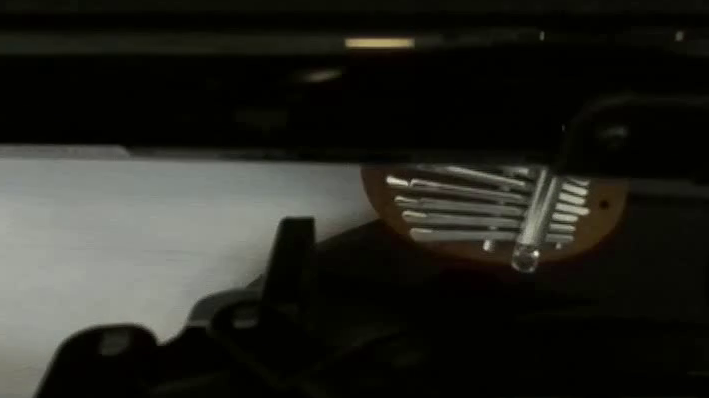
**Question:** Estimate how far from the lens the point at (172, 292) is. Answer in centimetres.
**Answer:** 26.4 cm

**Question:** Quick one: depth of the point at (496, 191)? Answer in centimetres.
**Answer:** 18.8 cm

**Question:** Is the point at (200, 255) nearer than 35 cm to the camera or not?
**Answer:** Yes

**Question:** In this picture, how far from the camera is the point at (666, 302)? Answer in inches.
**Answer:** 8.9 in

